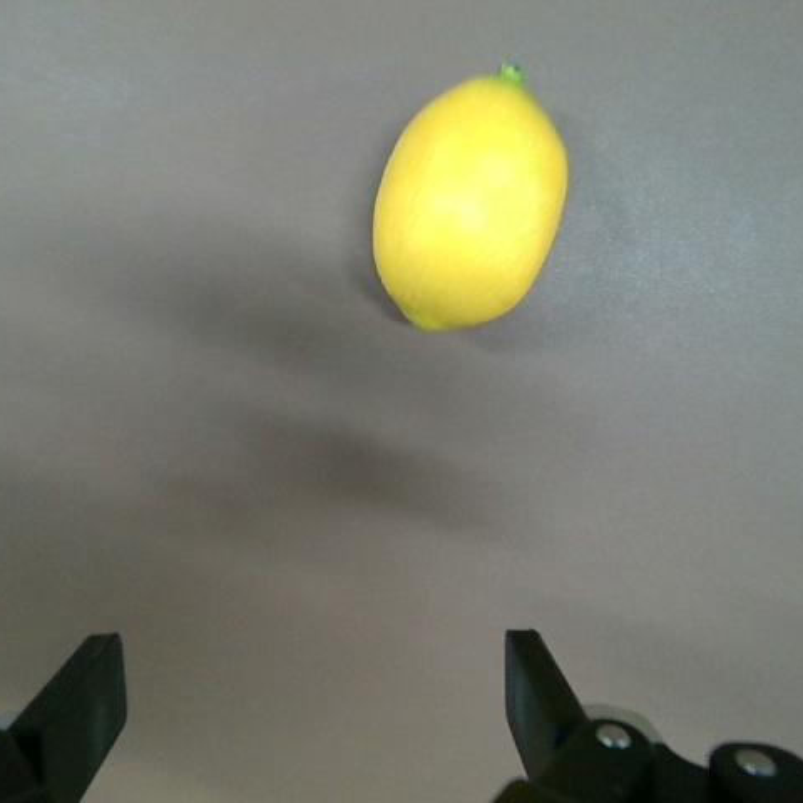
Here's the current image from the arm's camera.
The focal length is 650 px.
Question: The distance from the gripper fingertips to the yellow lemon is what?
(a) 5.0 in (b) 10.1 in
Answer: (a) 5.0 in

